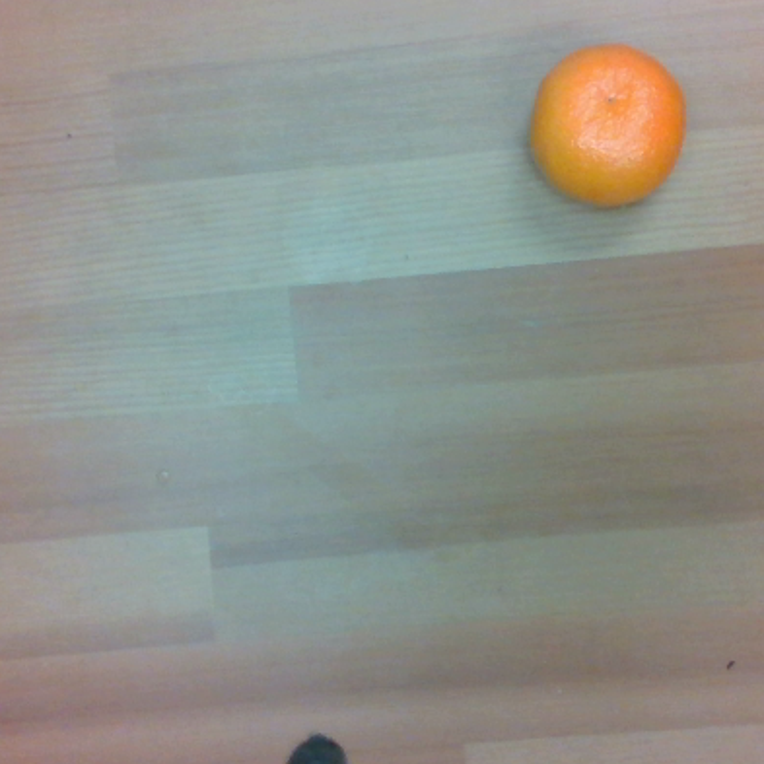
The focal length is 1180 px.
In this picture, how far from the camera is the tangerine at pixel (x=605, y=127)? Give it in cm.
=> roughly 39.6 cm
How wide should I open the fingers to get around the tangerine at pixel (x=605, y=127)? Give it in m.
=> roughly 0.052 m
